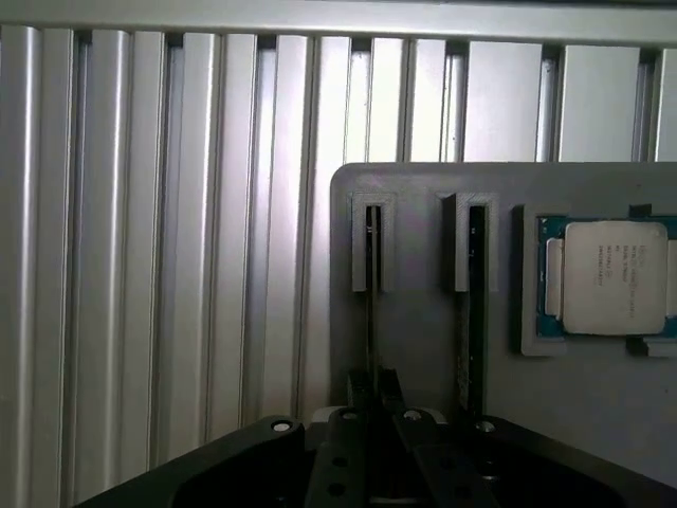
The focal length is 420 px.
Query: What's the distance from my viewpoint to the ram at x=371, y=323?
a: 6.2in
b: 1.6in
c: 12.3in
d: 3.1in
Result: a
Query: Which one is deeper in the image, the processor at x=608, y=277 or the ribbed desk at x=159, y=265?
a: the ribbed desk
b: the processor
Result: a
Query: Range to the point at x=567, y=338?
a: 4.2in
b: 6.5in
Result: b
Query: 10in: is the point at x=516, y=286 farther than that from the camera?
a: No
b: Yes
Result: a
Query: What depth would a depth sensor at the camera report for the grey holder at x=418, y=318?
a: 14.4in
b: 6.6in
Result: b
